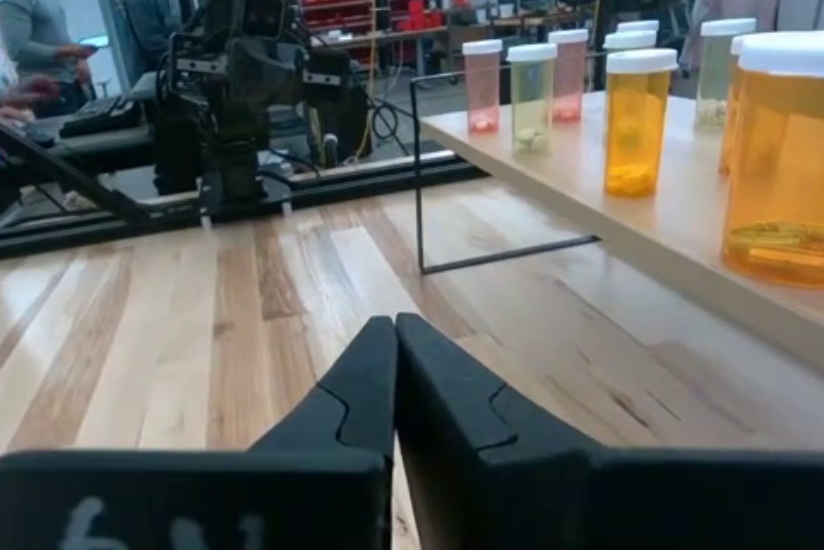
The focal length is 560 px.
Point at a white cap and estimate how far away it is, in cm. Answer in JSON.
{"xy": [648, 60], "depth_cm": 23.0}
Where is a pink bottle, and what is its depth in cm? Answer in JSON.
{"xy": [571, 38], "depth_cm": 39.1}
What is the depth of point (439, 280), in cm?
48.4
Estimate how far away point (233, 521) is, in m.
0.036
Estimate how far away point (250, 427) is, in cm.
33.9
